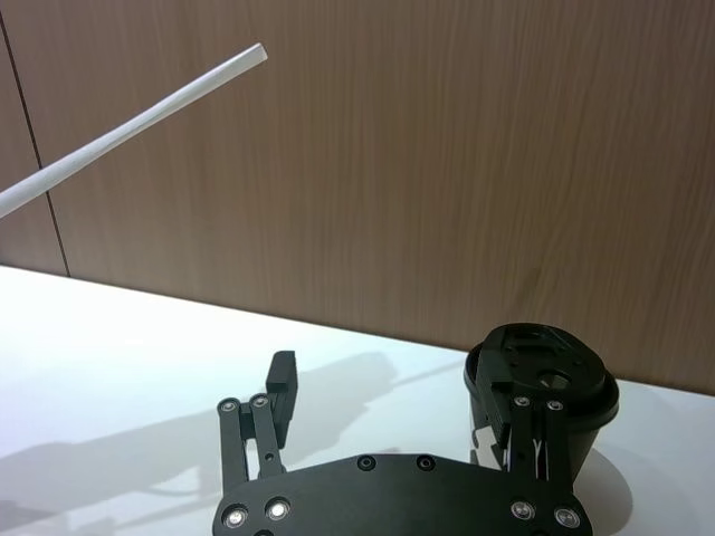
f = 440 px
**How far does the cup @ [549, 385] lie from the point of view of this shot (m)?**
0.244 m.

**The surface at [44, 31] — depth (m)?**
0.490 m.

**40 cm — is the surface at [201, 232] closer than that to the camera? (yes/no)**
No.

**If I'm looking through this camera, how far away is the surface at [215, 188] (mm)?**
497 mm.

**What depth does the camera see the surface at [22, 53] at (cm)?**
51.0 cm.

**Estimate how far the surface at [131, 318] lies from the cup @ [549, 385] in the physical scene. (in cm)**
47.3 cm.

